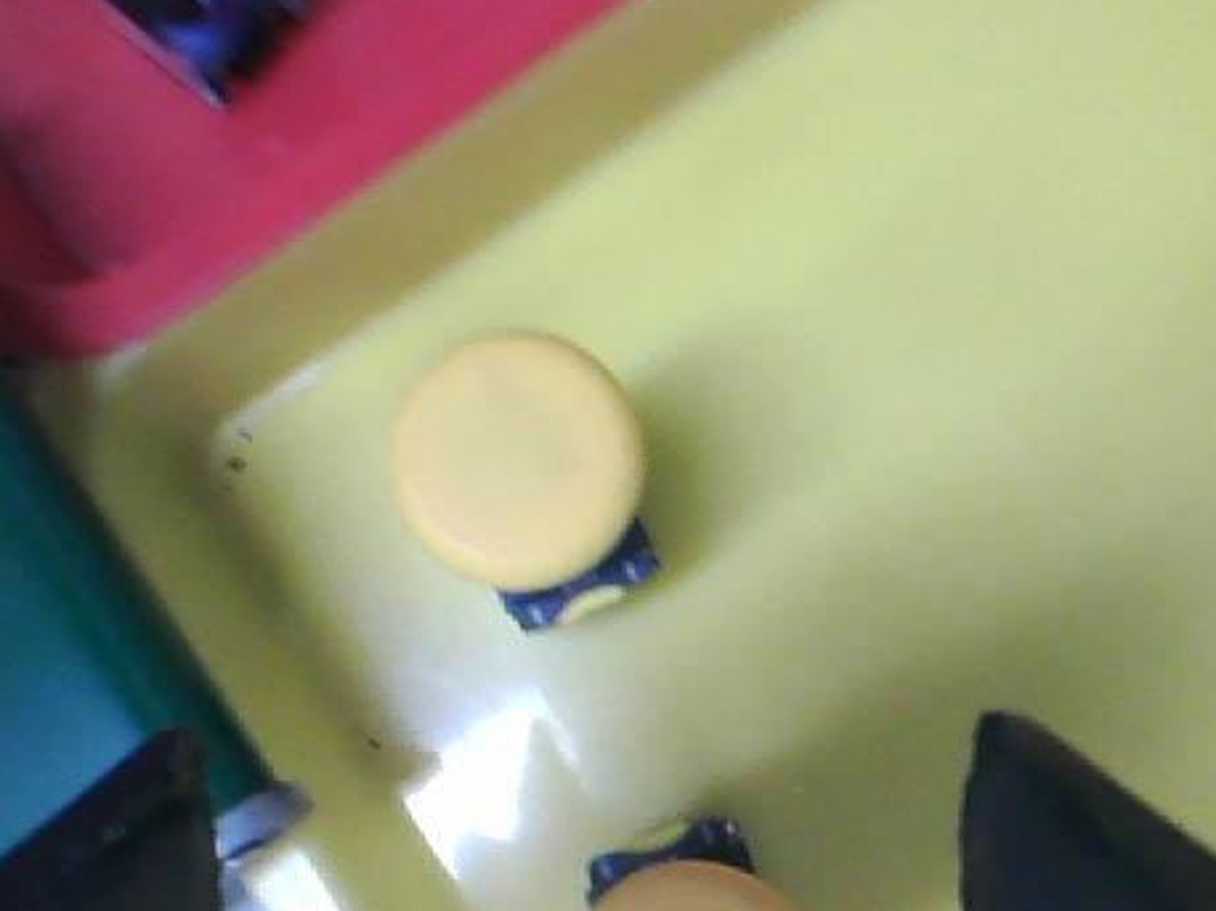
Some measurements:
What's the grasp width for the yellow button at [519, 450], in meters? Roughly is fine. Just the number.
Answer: 0.04
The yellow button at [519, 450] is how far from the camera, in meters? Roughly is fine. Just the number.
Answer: 0.19
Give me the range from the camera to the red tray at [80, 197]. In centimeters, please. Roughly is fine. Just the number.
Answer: 28
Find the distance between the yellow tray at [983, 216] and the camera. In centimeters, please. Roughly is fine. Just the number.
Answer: 27
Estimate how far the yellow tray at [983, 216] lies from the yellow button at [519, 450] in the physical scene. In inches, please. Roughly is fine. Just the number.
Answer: 5
